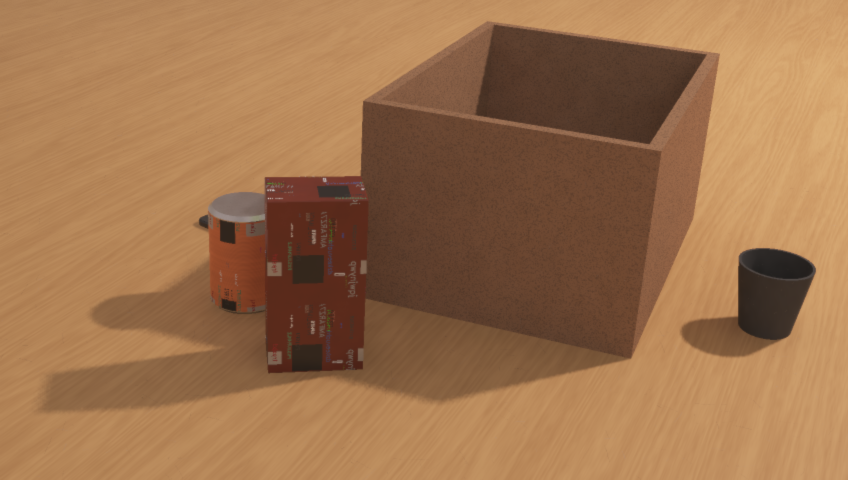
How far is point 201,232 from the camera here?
1357 millimetres

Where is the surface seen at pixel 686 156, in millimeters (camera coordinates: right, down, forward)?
(290, -92, 1253)

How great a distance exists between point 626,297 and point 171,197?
632mm

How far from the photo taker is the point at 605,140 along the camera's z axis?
3.485 feet

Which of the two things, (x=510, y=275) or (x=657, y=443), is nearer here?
(x=657, y=443)

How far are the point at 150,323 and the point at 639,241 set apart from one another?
1.621 ft

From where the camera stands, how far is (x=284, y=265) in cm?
102.7

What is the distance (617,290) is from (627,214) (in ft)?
0.27

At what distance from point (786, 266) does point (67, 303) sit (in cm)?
75.9

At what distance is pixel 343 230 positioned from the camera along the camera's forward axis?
1.02 m

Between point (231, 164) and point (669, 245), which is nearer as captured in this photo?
point (669, 245)

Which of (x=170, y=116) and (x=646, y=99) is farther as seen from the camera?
(x=170, y=116)

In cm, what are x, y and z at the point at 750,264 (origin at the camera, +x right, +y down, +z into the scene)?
(34.9, 2.6, 121.1)

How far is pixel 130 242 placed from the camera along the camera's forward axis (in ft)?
4.33

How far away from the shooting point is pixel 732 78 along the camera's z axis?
83.15 inches

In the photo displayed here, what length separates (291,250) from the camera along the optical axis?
1.02 meters

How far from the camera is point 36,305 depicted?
46.05 inches
